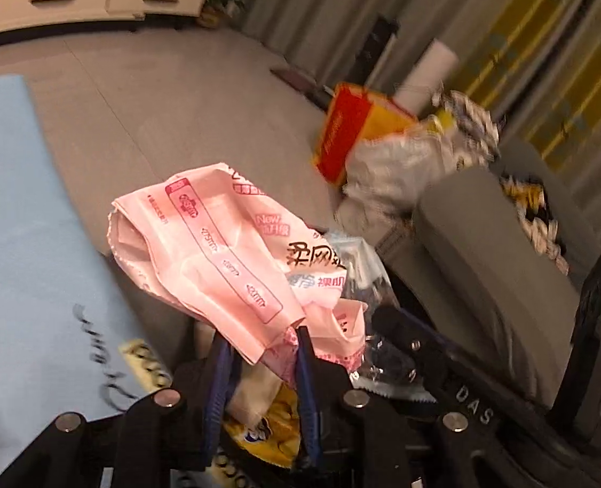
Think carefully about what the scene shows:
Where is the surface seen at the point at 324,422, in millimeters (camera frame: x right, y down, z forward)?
(7, 42, 69)

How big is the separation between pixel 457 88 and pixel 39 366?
72.80 inches

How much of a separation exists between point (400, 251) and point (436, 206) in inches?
5.58

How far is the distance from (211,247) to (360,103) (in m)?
1.039

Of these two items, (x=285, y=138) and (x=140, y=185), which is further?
(x=285, y=138)

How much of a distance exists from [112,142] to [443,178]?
2.918ft

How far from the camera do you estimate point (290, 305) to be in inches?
4.57

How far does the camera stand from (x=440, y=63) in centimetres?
127.5

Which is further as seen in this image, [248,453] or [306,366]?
[248,453]

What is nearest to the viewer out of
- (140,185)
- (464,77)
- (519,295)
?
(519,295)

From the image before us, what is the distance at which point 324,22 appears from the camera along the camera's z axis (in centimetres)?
172.8

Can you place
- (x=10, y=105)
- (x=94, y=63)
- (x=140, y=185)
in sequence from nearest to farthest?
(x=10, y=105)
(x=140, y=185)
(x=94, y=63)

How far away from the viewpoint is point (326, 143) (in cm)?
113.5

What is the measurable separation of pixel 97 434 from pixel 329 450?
0.055 m

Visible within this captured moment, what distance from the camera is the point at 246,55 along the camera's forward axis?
174.7 cm

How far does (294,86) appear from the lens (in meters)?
1.686

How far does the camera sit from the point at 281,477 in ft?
0.458

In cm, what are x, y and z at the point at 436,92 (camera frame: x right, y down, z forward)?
(68.4, -73.4, 138.3)

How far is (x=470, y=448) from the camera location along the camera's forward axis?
0.055m

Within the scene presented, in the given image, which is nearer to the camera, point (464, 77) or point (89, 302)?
point (89, 302)

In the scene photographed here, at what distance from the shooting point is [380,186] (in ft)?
2.916

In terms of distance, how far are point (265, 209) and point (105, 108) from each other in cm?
106.9

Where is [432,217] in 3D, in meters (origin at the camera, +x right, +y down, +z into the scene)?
(0.255, -0.051, 0.596)
